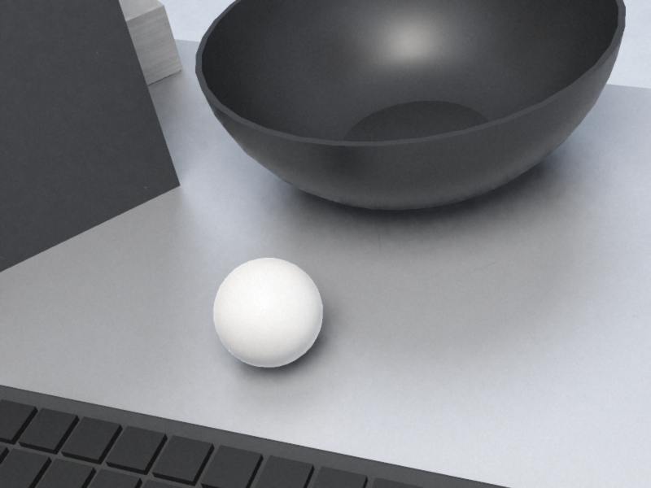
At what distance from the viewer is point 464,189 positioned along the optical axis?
368mm

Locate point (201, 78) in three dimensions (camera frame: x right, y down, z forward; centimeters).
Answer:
(-5.6, -7.4, 40.2)

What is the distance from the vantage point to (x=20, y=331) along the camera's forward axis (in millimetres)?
400

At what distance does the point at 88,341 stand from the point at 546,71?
0.257 metres

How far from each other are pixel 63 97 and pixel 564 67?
23.9 centimetres

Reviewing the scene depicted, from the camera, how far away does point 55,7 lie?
0.386 metres

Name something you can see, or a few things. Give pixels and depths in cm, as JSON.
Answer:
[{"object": "bowl", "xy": [406, 90], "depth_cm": 48.9}]

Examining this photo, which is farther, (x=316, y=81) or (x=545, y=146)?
(x=316, y=81)

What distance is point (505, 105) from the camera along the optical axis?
46.1 cm

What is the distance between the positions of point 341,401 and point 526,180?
0.151 m

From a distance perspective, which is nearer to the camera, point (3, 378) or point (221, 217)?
point (3, 378)

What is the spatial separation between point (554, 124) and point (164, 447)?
193 millimetres

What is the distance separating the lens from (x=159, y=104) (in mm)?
534

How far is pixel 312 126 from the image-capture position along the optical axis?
0.471 meters

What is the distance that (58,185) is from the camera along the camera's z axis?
1.406 ft

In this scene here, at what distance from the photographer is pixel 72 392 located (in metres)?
0.366

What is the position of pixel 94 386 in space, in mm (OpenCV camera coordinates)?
(-94, 58, 367)

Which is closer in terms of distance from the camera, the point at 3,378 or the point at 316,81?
the point at 3,378
